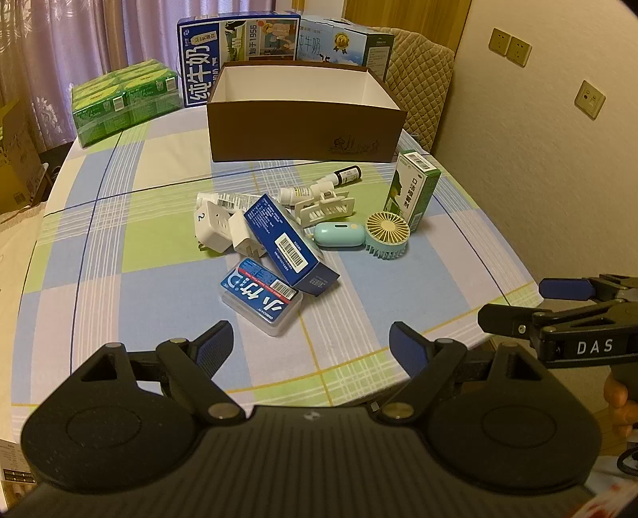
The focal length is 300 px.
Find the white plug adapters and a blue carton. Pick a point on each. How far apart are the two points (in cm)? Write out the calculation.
White plug adapters: at (213, 227), depth: about 34.7 cm
Blue carton: at (283, 243), depth: about 32.1 cm
Gap across the image: about 9.0 cm
Depth gap = 34.7 - 32.1 = 2.6 cm
Straight-line distance = sqrt(gap across the image^2 + depth gap^2) = sqrt(9.0^2 + 2.6^2) = 9.4 cm
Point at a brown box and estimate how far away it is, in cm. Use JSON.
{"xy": [303, 131], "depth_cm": 47.9}
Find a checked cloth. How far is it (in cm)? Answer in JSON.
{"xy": [159, 255], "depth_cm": 36.9}
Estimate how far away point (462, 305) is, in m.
0.366
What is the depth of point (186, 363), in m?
0.080
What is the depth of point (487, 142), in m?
0.903
